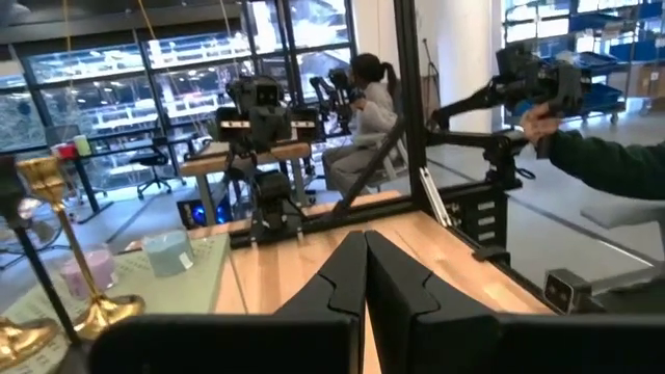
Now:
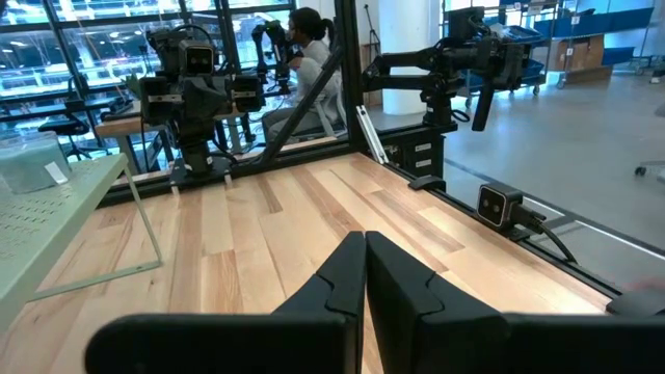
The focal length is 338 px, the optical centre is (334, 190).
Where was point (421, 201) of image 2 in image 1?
[485, 274]
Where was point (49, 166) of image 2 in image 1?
[181, 256]
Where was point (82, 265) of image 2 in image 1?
hidden
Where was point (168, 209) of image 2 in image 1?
[249, 264]
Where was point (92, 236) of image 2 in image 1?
hidden
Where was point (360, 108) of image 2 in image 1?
[423, 170]
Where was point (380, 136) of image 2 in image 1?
[442, 195]
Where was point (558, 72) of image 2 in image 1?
[641, 98]
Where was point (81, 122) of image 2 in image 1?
[163, 154]
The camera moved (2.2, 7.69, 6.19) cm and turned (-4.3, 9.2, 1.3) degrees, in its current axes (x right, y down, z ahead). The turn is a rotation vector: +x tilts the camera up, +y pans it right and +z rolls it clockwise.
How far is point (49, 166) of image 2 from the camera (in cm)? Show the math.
Same point in image 1: (181, 256)
Lens distortion: small
Without the rotation = (181, 256) rotated by (4.3, -9.2, -1.3) degrees = (114, 239)
Parallax in y = 239 - 166 = 73 px
Pixels from centre = 239 - 190 = 49 px
Depth = (focal length × move down - pixels from centre × move ahead) / parallax = (338 × 7.69 - 49 × 6.19) / 73 = (2599.22 - 303.31) / 73 = 2295.91 / 73 = 31.5 cm
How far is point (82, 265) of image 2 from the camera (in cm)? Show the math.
Same point in image 1: hidden, so can't triangulate
Estimated depth ≈ 49.2 cm
